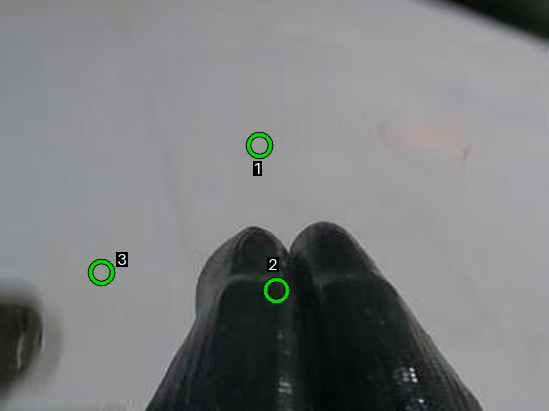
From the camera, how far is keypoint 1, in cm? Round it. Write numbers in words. Thirty-two centimetres.
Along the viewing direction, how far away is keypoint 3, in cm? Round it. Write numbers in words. Twenty-one centimetres.
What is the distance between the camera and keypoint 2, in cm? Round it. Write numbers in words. Eight centimetres.
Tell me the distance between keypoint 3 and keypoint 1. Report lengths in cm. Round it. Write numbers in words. Thirteen centimetres.
